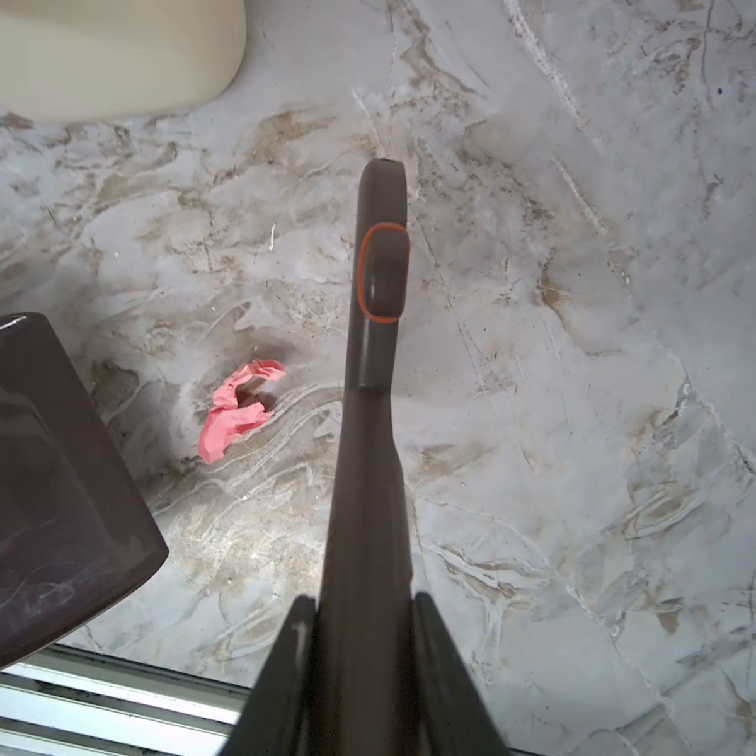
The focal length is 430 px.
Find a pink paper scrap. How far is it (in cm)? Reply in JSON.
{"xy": [230, 421], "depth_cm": 30.2}
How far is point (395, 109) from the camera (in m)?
0.317
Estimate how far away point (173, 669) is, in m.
0.314
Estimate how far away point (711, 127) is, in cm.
33.6
